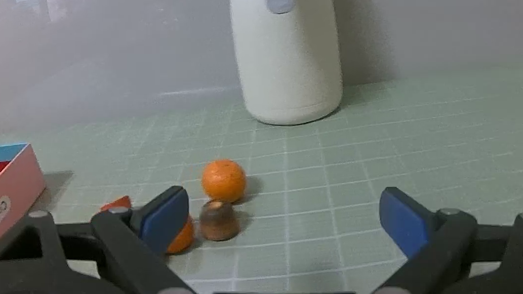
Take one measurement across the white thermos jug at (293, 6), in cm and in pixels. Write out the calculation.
Physical size ≈ 11.7 cm
Edge pixels: (231, 15), (332, 2)
Apparent size = sqrt((332 - 231)^2 + (15 - 2)^2) = 102 px
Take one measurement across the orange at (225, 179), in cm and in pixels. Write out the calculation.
Physical size ≈ 3.7 cm
Edge pixels: (202, 175), (245, 184)
Apparent size = sqrt((245 - 202)^2 + (184 - 175)^2) = 44 px
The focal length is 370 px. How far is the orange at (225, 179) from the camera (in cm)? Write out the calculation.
Depth = focal length * physical size / apparent size = 370 * 3.7 / 44 = 31.1 cm
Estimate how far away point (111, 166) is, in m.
0.394
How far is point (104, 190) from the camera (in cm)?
34.4
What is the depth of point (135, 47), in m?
0.530
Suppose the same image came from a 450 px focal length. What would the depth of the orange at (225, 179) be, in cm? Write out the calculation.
Depth = focal length * physical size / apparent size = 450 * 3.7 / 44 = 37.8 cm
